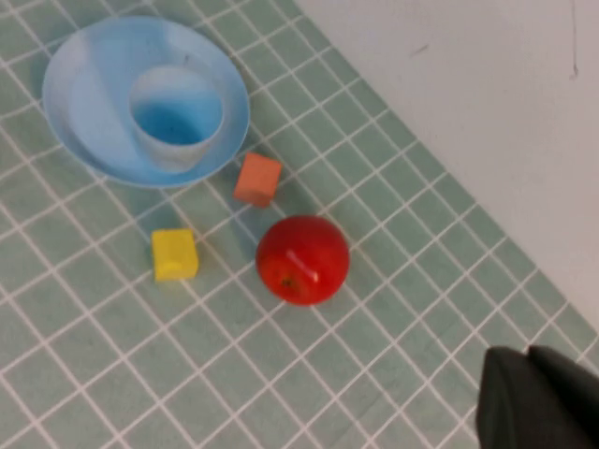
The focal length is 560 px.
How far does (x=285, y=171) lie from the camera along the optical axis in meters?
0.584

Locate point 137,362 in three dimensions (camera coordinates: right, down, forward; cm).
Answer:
(-12.9, 11.0, 47.5)

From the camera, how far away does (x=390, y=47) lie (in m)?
0.603

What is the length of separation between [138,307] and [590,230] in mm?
430

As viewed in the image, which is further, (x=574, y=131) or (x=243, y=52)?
(x=243, y=52)

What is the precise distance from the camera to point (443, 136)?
621mm

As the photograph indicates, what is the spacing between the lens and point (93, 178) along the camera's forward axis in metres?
0.520

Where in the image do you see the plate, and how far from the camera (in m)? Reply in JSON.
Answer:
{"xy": [80, 83], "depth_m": 0.547}

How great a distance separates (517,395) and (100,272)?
44.9 cm

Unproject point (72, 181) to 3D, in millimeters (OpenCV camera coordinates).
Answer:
(-198, -45, 514)

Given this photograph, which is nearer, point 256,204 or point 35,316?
point 35,316

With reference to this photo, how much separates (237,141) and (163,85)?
0.092 metres

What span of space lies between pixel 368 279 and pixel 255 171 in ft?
0.515

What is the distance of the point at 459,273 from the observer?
0.603 m

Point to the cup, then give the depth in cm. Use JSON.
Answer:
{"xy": [176, 116], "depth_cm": 56.3}

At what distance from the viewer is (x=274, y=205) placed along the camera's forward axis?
566 millimetres

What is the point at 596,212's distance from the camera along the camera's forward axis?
1.755 ft

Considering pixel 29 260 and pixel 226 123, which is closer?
pixel 29 260

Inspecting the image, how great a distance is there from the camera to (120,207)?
0.518 metres
